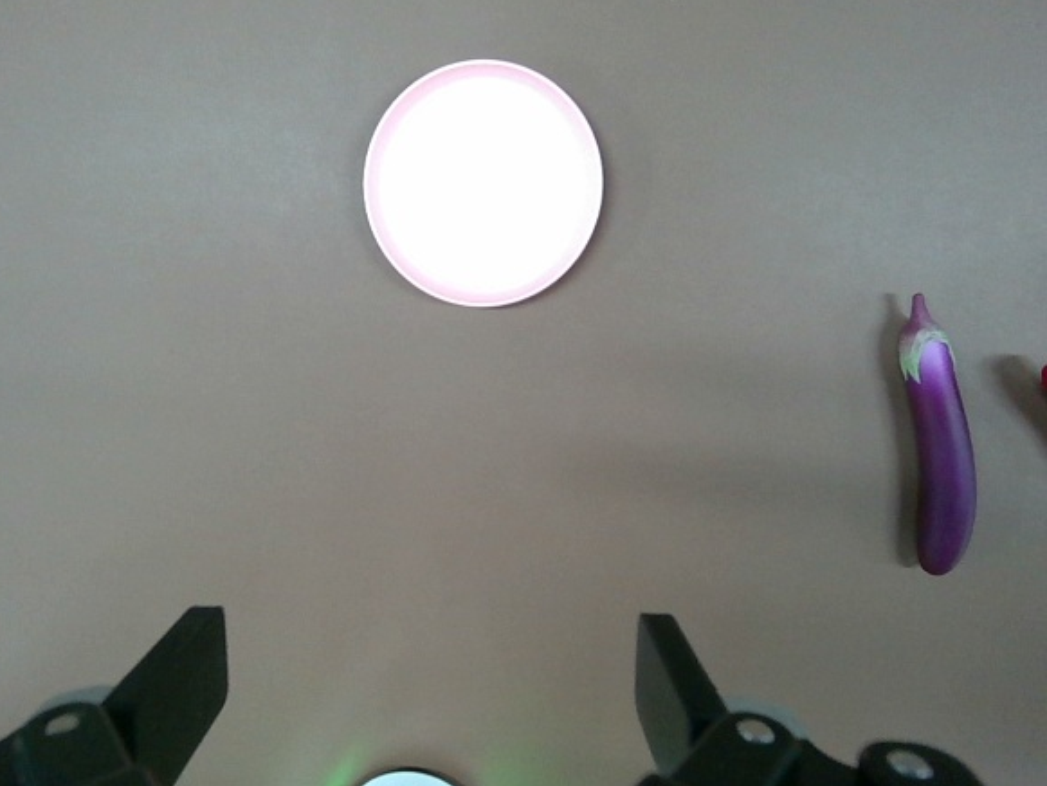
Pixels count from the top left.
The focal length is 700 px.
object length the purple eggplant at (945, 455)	23 cm
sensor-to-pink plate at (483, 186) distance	59 cm
